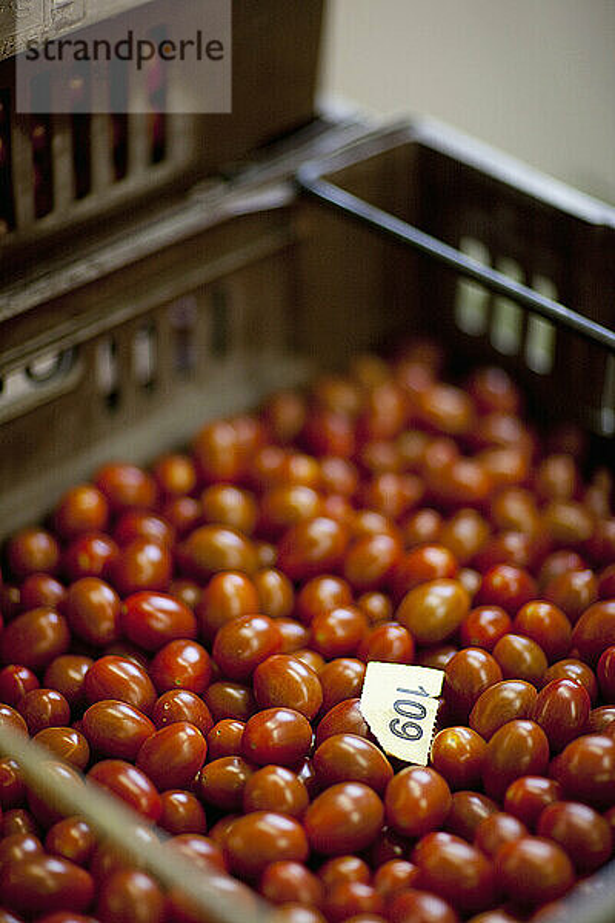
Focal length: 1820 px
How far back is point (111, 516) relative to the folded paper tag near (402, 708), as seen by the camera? Around 12.9 centimeters
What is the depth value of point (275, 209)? Around 82.6 centimeters
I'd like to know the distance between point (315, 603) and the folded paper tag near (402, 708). Around 8.3 centimeters
